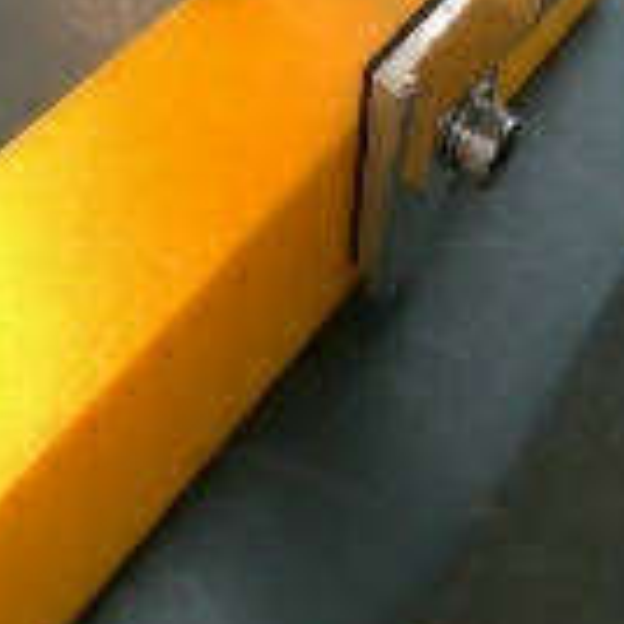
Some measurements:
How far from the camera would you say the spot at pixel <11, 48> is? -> 6.9 in.
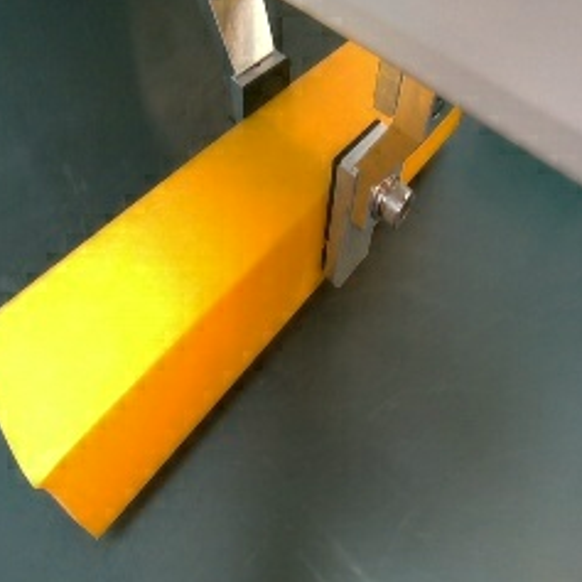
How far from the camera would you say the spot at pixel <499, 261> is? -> 6.8 in.
